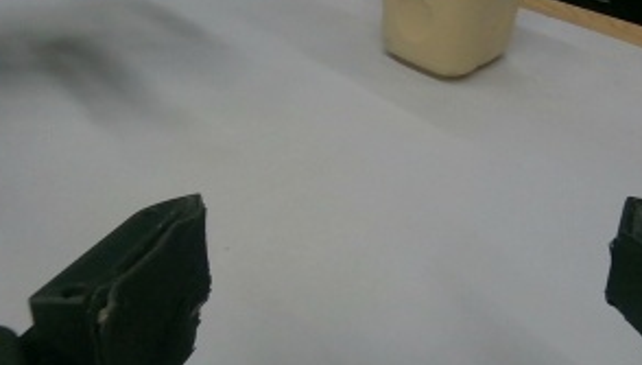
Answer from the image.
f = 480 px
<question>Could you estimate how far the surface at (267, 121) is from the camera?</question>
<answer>The distance between the lens and the surface at (267, 121) is 0.312 m.</answer>
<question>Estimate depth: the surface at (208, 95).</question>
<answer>The camera sees the surface at (208, 95) at a depth of 0.340 m.</answer>
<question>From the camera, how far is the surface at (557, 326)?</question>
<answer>The surface at (557, 326) sits 0.188 m from the camera.</answer>
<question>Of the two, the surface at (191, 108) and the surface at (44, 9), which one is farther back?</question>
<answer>Of the surface at (191, 108) and the surface at (44, 9), the one with the larger depth is the surface at (44, 9).</answer>
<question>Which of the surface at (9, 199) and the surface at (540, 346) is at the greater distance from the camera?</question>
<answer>From the camera's viewpoint, the farther of the surface at (9, 199) and the surface at (540, 346) is the surface at (9, 199).</answer>
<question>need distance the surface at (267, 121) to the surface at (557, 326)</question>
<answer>The surface at (557, 326) lies at a distance from the surface at (267, 121) of about 0.207 m.</answer>
